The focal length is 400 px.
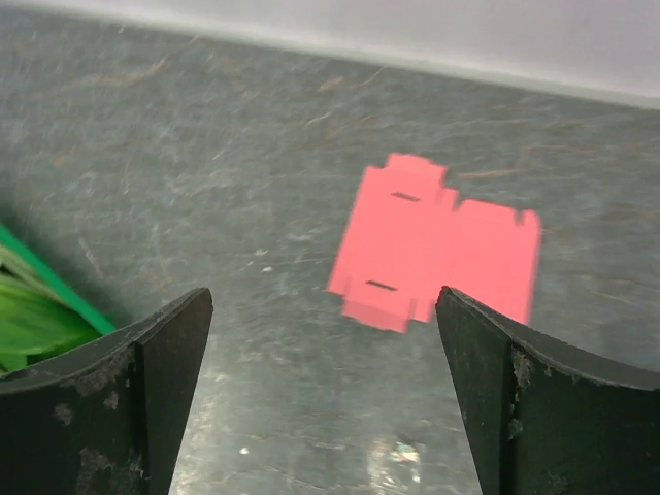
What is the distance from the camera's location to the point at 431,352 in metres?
0.454

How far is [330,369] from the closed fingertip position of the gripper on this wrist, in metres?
0.325

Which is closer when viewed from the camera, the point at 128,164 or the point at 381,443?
the point at 381,443

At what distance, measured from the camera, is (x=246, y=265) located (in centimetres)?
49.9

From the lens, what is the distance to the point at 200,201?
0.533 metres

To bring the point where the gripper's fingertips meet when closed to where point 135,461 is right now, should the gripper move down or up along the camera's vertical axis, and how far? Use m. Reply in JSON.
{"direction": "down", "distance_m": 0.031}

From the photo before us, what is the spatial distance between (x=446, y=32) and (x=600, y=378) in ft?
1.989

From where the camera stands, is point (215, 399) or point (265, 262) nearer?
point (215, 399)

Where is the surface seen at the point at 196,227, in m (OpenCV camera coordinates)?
(-0.170, -0.027, 0.521)

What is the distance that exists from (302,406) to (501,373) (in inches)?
14.91

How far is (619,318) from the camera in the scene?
458 millimetres

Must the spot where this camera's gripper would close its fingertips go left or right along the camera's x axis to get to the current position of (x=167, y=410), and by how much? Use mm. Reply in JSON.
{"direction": "left", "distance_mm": 42}

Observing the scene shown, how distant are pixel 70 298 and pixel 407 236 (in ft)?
1.274

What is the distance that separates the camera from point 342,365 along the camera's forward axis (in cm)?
45.3

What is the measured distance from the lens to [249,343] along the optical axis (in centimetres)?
46.6

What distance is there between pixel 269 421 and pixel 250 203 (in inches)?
10.48

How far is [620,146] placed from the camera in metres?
0.536

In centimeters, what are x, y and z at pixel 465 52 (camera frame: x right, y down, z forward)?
(20.1, -28.6, 58.4)

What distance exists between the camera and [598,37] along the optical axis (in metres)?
0.520

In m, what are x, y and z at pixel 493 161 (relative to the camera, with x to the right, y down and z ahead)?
(0.220, -0.116, 0.535)

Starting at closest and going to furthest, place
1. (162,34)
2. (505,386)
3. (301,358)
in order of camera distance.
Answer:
(505,386) < (301,358) < (162,34)

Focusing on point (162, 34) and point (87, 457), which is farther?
point (162, 34)

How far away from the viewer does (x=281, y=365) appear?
456mm

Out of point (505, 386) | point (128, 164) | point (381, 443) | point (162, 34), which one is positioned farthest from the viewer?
point (162, 34)

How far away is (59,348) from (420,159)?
0.474 metres

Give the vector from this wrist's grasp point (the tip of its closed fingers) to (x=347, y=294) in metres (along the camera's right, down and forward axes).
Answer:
(0.025, 0.037, 0.330)

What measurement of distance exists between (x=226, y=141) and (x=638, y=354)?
569mm
